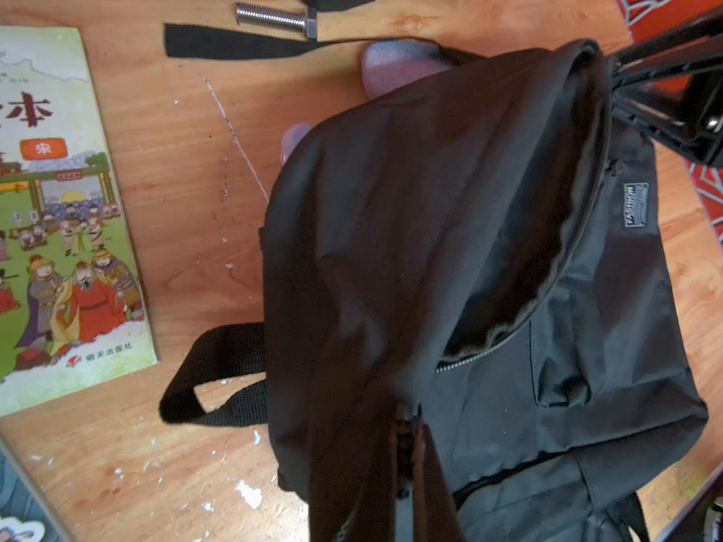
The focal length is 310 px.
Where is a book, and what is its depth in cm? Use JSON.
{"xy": [50, 311], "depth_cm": 18.9}
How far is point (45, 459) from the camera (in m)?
0.18
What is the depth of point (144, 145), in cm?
22.7
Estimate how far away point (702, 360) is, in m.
0.39
